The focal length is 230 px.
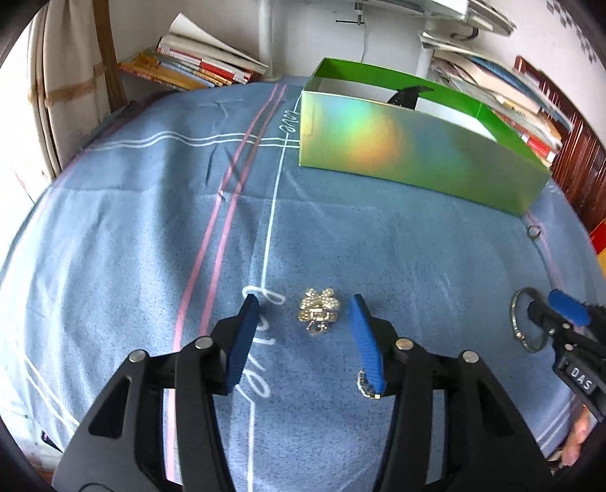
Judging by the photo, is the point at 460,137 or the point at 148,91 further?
the point at 148,91

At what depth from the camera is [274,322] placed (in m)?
0.12

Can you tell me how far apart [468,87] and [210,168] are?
1.374 ft

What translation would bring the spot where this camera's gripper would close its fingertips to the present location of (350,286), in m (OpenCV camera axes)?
(0.030, -0.007, 0.007)

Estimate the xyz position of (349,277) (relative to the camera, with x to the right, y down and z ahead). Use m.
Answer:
(0.029, 0.023, 0.141)

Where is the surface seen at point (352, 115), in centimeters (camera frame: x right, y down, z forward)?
(3.7, -9.4, 15.5)

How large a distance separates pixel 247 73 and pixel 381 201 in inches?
14.34

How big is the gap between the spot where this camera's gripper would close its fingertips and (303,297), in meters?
0.002

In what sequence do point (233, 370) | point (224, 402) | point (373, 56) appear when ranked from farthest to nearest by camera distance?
point (373, 56) → point (224, 402) → point (233, 370)

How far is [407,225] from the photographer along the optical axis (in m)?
0.17

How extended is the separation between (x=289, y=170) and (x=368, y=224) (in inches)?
3.38

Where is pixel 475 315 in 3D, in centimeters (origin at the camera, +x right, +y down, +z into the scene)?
(12.1, 5.2, 12.3)

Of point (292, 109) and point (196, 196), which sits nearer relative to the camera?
point (196, 196)

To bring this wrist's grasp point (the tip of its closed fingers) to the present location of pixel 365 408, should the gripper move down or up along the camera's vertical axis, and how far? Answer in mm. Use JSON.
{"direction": "down", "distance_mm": 52}

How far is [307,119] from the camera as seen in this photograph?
16.5cm

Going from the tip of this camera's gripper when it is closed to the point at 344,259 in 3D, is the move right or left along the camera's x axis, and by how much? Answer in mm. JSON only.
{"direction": "right", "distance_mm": 28}

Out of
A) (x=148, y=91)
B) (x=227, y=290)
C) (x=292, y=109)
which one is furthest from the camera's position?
(x=148, y=91)

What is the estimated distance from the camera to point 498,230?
172 millimetres

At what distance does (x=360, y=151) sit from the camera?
18.0 centimetres

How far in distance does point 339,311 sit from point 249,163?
6.13 inches

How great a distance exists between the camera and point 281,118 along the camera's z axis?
269 mm

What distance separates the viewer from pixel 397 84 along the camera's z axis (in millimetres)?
272

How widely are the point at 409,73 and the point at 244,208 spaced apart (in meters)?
0.55

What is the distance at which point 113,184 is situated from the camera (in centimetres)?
19.3

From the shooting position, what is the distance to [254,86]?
33.9cm

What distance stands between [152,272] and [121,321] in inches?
1.66

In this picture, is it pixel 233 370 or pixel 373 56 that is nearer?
pixel 233 370
